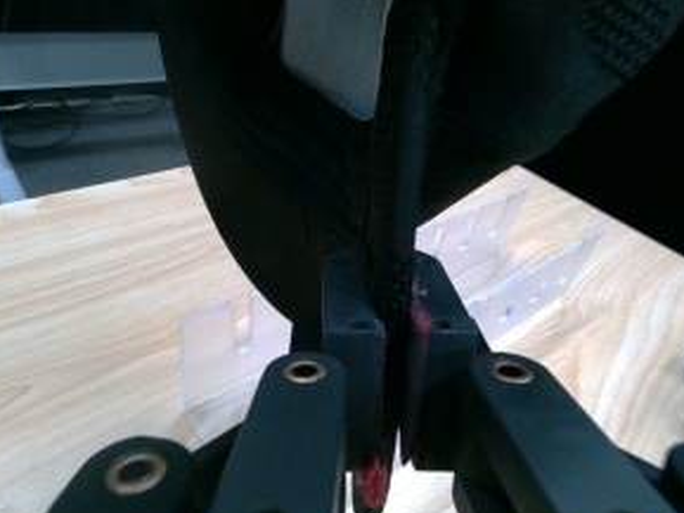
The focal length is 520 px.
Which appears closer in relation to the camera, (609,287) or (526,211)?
(609,287)

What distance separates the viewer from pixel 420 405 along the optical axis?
8.2 centimetres

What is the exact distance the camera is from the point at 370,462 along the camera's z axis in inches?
3.33

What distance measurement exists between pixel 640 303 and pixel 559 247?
80 mm

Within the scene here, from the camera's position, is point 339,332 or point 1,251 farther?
point 1,251

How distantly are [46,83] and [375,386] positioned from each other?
1.652 meters

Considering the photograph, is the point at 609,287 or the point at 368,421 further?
the point at 609,287

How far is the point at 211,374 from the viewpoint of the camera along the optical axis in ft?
0.864

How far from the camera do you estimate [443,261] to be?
38.1 centimetres

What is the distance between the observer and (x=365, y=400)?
0.081 meters

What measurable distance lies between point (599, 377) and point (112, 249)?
1.134ft

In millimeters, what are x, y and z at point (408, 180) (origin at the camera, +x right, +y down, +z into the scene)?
(10, -12, 79)

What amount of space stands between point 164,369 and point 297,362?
0.238 metres

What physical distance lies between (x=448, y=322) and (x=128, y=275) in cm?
30.4

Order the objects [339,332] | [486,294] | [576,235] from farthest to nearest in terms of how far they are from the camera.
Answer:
[576,235] > [486,294] > [339,332]

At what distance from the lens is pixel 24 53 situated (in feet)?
4.366

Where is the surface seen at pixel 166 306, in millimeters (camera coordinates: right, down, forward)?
(-112, 32, 324)

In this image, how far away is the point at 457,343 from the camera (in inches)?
3.10

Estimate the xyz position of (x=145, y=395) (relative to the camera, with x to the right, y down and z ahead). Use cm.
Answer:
(-10.5, 7.5, 27.0)

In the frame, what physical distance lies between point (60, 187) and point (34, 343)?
1.366m

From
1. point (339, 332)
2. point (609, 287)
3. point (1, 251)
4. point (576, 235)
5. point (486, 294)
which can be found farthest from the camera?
point (576, 235)

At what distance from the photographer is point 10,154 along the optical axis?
1543 mm

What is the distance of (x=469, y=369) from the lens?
0.075 m
